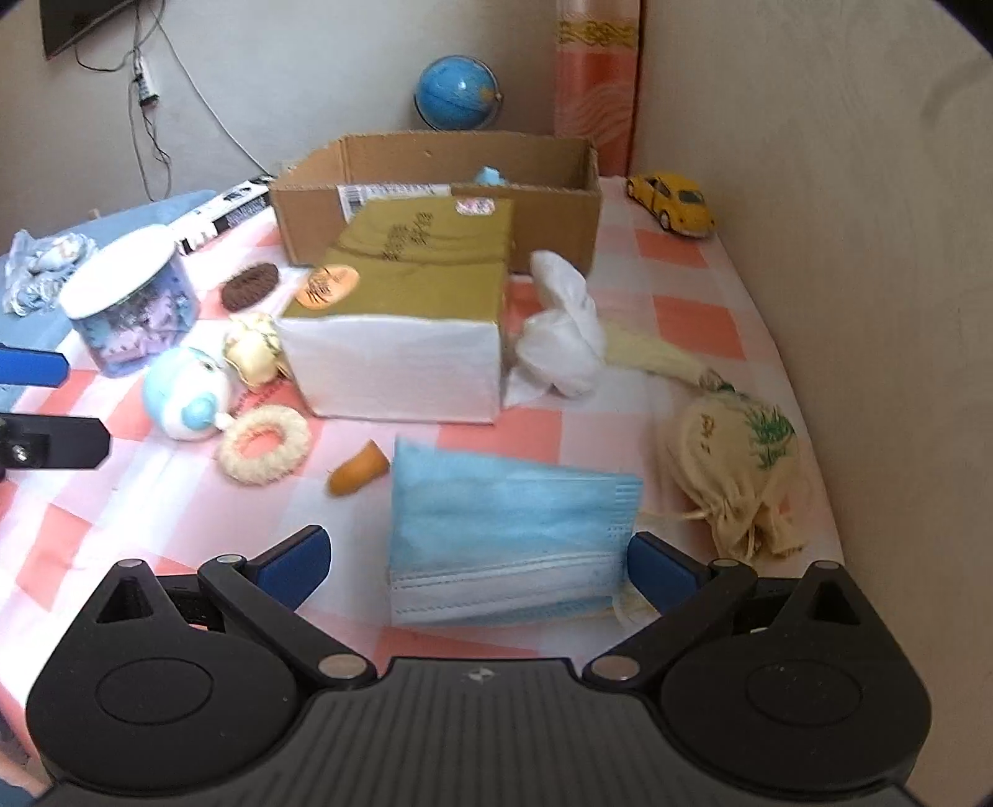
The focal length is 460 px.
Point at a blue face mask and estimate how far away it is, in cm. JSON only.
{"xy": [506, 528], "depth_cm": 12.4}
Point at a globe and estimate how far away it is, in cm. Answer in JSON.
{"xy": [457, 94], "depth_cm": 86.5}
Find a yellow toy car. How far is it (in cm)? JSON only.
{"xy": [674, 202], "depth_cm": 34.4}
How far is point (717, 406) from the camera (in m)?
0.178
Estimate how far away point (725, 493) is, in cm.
15.3
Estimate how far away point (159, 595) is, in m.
0.063
